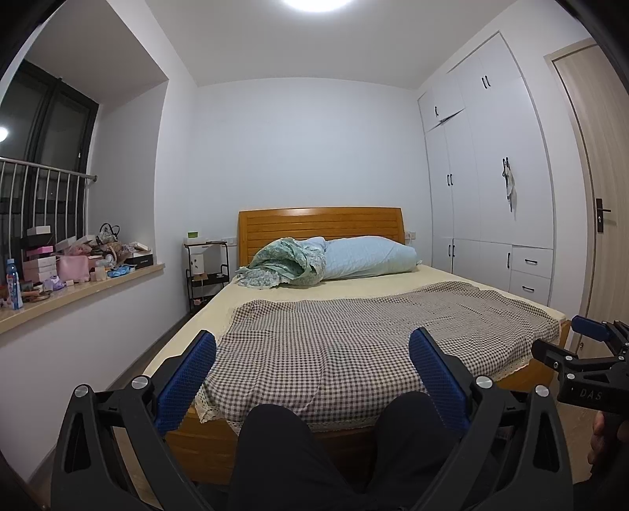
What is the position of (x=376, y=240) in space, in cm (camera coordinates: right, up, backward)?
(56.0, 19.9, -199.5)

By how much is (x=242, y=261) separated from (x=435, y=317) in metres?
1.873

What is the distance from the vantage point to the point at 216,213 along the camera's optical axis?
7.715 feet

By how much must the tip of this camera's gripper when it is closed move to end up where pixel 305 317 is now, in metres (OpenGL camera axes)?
(-0.022, -0.186, -0.872)

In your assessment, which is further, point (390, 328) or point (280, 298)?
point (280, 298)

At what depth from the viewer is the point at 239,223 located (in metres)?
2.356

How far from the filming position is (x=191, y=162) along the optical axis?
7.373ft

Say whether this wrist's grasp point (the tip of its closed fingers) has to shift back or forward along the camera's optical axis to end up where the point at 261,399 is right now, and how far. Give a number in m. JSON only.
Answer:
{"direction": "forward", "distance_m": 0.347}

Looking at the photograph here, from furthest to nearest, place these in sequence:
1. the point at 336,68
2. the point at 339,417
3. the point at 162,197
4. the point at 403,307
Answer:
1. the point at 336,68
2. the point at 162,197
3. the point at 403,307
4. the point at 339,417

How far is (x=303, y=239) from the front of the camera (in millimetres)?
2391

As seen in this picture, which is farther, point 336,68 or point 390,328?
point 336,68

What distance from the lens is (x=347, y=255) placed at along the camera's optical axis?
72.19 inches

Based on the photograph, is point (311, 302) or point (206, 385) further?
point (311, 302)

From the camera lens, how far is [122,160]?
148.3cm

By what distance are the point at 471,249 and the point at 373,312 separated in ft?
5.144

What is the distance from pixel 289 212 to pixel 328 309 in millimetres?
1502

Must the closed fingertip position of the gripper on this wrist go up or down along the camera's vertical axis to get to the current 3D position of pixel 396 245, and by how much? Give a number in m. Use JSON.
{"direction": "up", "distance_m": 0.190}

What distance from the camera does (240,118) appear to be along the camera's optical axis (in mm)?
2269

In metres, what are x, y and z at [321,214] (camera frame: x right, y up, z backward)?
(0.110, 0.500, -2.423)

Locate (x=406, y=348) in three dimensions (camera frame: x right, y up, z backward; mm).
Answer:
(290, -255, -664)

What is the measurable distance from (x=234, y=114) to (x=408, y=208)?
227.1cm

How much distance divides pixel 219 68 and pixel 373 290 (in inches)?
107.83

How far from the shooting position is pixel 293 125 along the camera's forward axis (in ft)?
7.706

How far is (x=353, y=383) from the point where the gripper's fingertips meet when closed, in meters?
0.482

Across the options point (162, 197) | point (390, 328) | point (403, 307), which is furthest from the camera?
point (162, 197)

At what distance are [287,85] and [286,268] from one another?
223.2 centimetres

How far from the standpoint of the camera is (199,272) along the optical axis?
2.049 m
